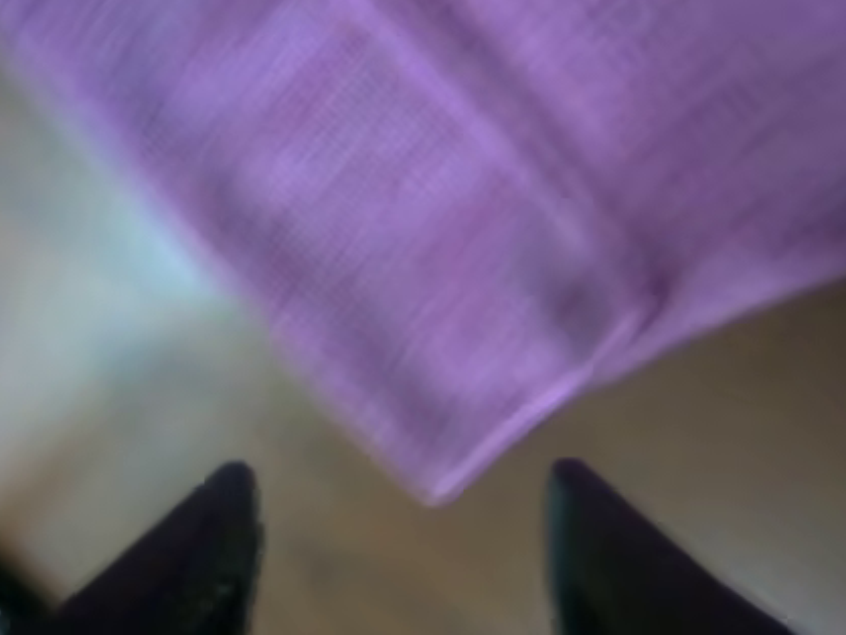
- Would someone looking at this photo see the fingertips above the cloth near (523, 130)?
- no
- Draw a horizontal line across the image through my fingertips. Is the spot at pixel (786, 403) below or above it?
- above
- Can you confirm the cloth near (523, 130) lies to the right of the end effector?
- yes
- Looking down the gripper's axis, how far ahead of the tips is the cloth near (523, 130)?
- 6.5 cm
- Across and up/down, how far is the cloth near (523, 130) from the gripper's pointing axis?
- right by 2.7 cm; up by 4.0 cm
